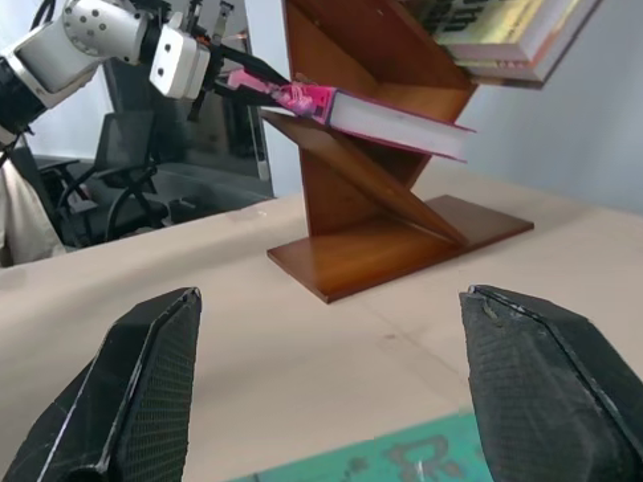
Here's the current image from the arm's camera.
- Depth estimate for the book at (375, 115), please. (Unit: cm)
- around 44.2 centimetres
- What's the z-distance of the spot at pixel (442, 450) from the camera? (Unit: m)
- around 0.310 metres
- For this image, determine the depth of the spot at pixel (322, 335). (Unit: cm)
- around 46.4 centimetres
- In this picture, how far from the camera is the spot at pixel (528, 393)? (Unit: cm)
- around 7.7 centimetres
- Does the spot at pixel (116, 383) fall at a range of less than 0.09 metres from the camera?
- yes
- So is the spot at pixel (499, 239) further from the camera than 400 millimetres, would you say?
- yes
